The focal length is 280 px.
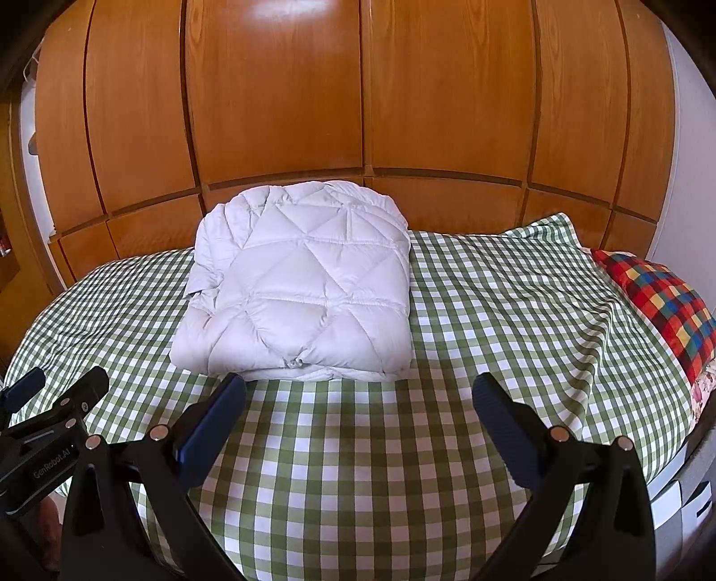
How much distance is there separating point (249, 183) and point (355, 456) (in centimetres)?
58.4

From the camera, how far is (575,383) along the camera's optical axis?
24.8 centimetres

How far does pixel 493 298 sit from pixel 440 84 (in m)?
0.451

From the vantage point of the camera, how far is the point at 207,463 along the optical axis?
69mm

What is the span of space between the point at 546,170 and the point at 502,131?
0.532 feet

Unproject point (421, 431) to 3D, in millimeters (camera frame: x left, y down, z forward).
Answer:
(-61, 128, 236)

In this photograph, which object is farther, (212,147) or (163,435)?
(212,147)

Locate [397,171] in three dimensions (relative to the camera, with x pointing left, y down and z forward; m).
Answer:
(-0.086, -0.275, 0.551)

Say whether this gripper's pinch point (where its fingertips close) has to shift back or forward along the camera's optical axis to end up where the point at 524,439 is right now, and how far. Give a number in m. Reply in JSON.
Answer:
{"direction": "back", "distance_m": 0.065}

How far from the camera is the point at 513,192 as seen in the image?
565 mm

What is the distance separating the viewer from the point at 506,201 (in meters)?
0.581

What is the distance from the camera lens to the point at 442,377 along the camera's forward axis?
0.932ft

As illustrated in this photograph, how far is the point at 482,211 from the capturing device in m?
0.599

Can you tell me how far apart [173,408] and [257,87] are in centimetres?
59.9

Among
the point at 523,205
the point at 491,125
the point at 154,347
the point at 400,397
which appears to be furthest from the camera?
the point at 523,205

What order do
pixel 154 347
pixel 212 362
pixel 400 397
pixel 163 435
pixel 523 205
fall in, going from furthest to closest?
pixel 523 205, pixel 154 347, pixel 400 397, pixel 212 362, pixel 163 435

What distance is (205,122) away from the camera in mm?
457

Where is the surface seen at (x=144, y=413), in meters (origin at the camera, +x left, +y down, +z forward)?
(0.256, 0.139, 0.233)

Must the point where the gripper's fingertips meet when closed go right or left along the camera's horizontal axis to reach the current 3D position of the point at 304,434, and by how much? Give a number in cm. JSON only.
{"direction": "left", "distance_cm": 5.2}

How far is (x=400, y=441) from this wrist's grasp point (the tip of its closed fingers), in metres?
0.145

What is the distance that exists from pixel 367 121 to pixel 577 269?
56.5 cm

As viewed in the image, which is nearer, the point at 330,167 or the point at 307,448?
the point at 307,448

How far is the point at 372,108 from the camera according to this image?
468 mm

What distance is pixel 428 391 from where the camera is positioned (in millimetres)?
272

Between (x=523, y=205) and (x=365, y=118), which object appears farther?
(x=523, y=205)

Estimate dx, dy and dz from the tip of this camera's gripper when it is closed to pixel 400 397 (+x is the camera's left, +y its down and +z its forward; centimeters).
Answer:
(-4.2, 6.7, 14.0)

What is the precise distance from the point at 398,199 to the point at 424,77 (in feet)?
0.959
